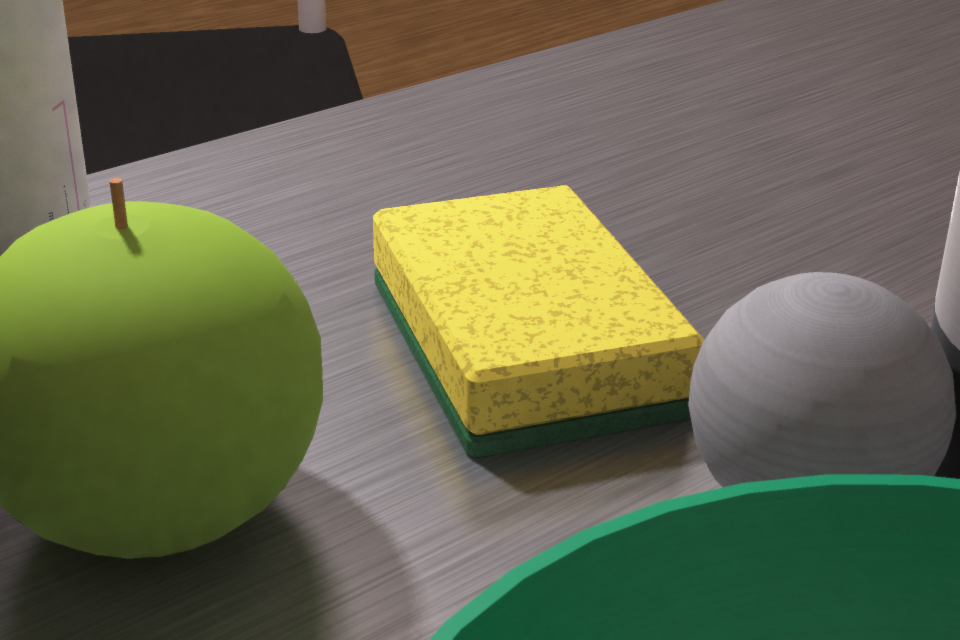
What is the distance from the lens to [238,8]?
2997 millimetres

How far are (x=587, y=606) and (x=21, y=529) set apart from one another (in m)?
0.145

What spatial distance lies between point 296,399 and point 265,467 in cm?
1.5

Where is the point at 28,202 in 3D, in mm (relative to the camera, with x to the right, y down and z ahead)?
(-114, -30, 369)

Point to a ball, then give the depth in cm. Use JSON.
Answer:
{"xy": [821, 384], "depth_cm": 29.3}

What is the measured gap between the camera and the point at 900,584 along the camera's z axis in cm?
25.8

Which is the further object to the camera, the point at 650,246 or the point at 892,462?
the point at 650,246

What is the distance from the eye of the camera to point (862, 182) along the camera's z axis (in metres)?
0.487

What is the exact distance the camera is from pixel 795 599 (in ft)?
0.841

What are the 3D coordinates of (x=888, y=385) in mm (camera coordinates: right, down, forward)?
(82, 13, 293)

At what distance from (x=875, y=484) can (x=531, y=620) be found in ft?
0.223

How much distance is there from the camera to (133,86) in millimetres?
1363

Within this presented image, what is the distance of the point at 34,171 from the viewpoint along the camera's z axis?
367 mm

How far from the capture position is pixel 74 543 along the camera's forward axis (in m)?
0.294

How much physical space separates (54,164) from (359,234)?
0.106 metres

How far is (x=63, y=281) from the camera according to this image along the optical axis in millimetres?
281

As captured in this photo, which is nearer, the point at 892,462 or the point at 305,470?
the point at 892,462
